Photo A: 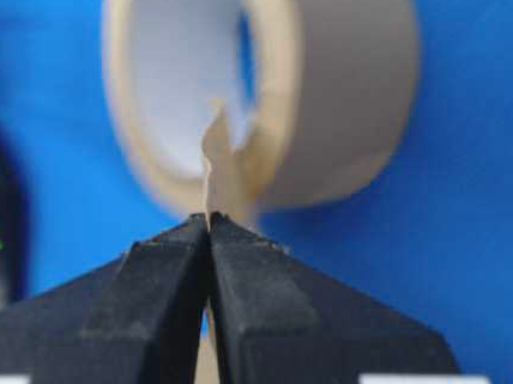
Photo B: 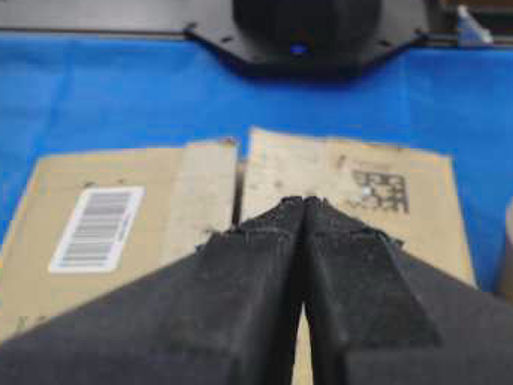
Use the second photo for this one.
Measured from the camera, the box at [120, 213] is 41.8 centimeters away.
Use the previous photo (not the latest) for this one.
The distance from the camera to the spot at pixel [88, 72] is 39.6 centimeters.
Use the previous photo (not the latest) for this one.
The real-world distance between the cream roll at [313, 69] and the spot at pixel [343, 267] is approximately 8.9 centimeters.
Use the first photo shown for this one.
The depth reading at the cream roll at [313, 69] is 20.4 centimeters.
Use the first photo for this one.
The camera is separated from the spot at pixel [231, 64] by 29.5 centimeters.
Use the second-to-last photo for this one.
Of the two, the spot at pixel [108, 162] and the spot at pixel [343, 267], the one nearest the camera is the spot at pixel [343, 267].
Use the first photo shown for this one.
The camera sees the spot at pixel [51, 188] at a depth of 45.4 centimeters.
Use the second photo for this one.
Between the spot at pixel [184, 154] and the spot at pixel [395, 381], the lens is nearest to the spot at pixel [395, 381].
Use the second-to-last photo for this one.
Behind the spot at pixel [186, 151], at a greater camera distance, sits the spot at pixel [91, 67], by 13.0 centimeters.
